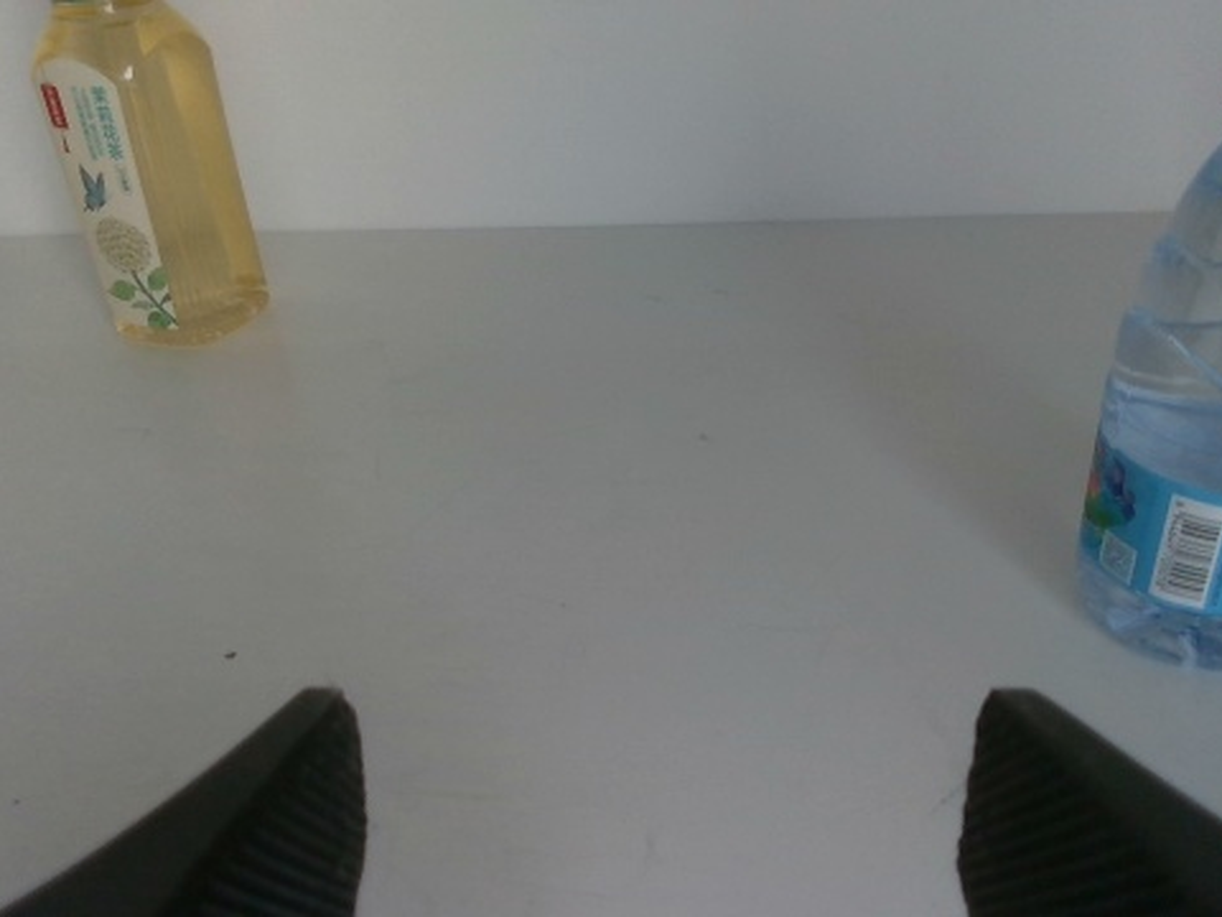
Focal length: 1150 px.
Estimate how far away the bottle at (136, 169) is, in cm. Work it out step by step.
Physical size: about 6.9 cm
Edge pixels: (70, 186), (231, 146)
Apparent size = sqrt((231 - 70)^2 + (186 - 146)^2) = 166 px
Depth = focal length * physical size / apparent size = 1150 * 6.9 / 166 = 47.8 cm
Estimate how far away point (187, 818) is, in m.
0.087
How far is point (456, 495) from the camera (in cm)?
42.1
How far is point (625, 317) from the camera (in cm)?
53.1
